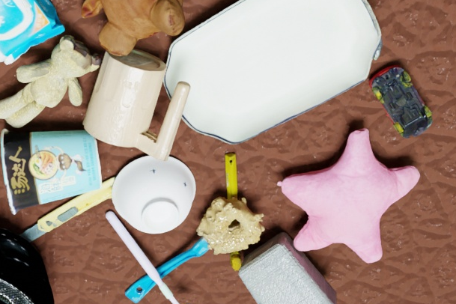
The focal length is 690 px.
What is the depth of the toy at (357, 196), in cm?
93.0
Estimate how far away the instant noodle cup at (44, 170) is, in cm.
89.4
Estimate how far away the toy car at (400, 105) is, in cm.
89.7
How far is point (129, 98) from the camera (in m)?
0.810
